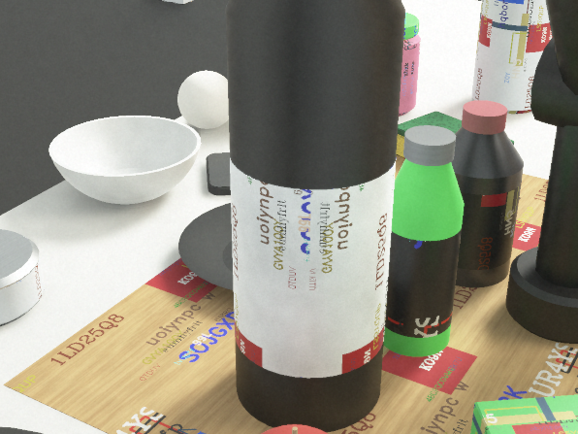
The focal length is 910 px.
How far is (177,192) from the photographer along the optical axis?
0.782 metres

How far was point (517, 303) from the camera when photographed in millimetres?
601

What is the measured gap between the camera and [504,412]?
41.9 centimetres

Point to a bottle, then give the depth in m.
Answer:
(424, 245), 0.540 m

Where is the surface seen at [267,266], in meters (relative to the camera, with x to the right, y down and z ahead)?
(-0.011, 0.026, 0.471)

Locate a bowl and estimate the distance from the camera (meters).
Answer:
(125, 155), 0.817 meters

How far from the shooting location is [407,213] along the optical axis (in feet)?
1.754

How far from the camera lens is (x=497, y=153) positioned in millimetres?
612

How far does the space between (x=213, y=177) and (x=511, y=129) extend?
31.8 centimetres

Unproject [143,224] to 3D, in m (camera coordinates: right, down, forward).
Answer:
(-0.117, 0.006, 0.732)

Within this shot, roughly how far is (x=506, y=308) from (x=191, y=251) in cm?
22.9

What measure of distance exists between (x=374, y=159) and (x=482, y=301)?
22.7 cm

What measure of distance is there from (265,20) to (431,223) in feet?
0.588

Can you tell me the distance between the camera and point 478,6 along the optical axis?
1310 mm

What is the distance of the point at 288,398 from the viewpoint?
0.506 metres

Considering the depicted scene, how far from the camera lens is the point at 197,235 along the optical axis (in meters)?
0.689

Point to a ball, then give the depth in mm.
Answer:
(205,99), 867 mm
